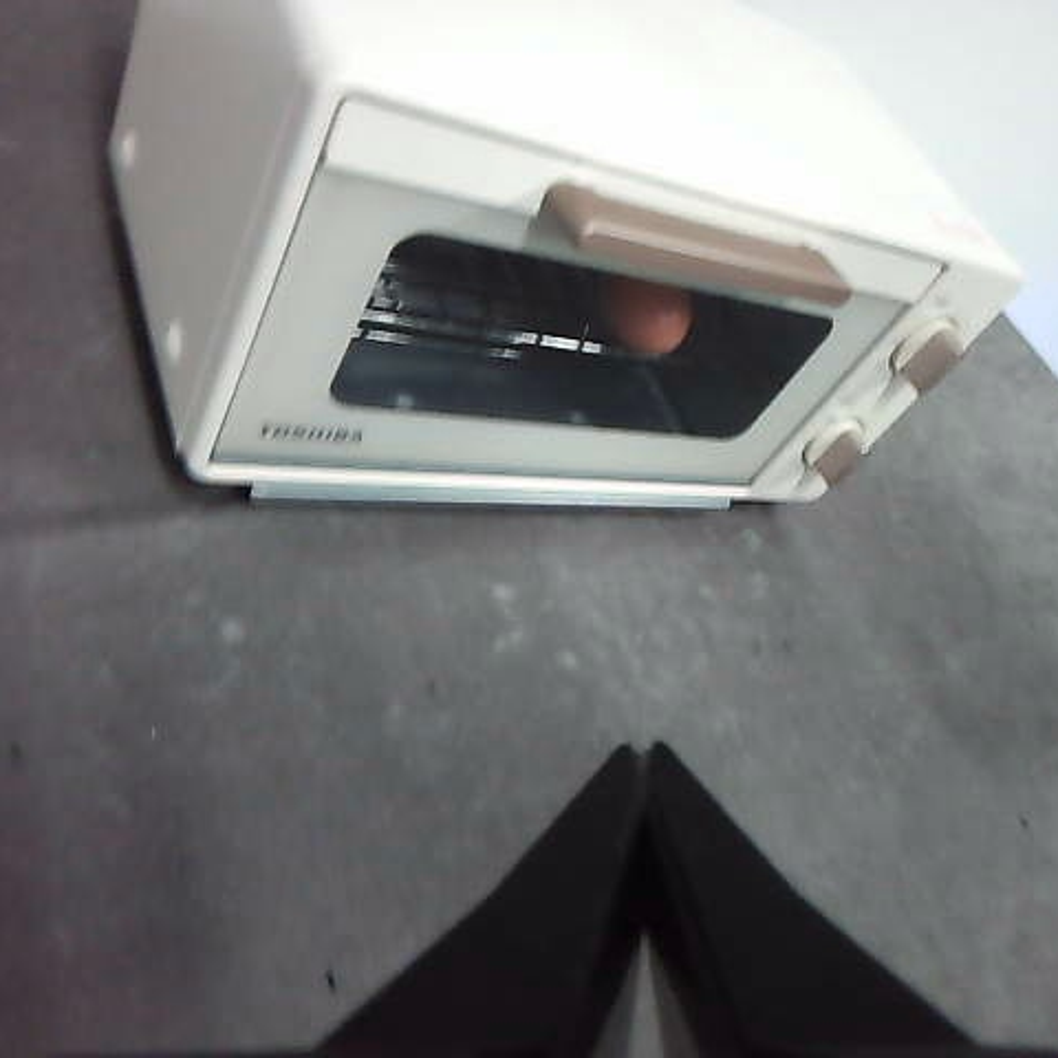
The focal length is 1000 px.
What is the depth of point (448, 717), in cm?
41.0
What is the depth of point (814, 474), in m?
0.583
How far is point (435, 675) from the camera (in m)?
0.420
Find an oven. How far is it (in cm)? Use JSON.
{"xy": [256, 135], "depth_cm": 31.8}
